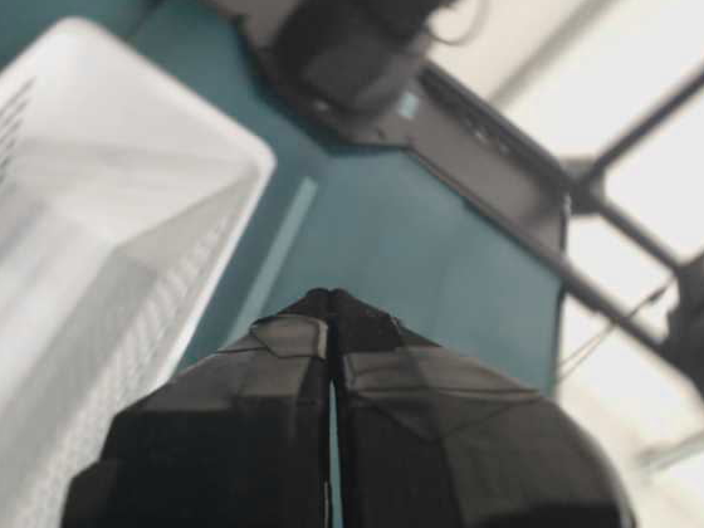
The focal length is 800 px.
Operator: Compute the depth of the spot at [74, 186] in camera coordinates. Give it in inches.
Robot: Roughly 20.4 in
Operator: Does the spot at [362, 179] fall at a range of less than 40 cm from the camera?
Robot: No
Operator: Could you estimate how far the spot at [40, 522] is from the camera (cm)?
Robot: Roughly 35.2 cm
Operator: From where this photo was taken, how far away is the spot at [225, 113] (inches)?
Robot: Roughly 27.1 in
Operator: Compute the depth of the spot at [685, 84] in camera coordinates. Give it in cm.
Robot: Roughly 87.8 cm
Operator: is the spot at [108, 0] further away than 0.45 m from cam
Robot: Yes
